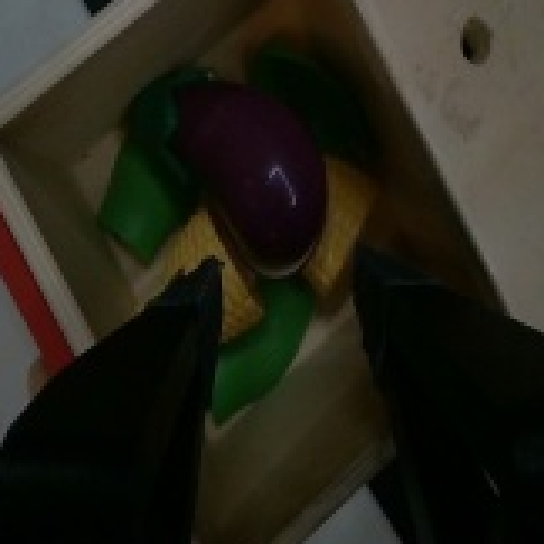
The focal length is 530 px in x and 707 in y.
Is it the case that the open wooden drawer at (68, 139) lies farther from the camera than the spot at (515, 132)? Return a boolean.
True
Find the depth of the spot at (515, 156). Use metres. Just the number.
0.13
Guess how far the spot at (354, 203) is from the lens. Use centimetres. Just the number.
18
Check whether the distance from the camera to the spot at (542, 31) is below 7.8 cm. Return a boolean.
False
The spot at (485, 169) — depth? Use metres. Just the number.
0.13
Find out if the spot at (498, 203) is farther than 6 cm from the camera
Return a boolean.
True
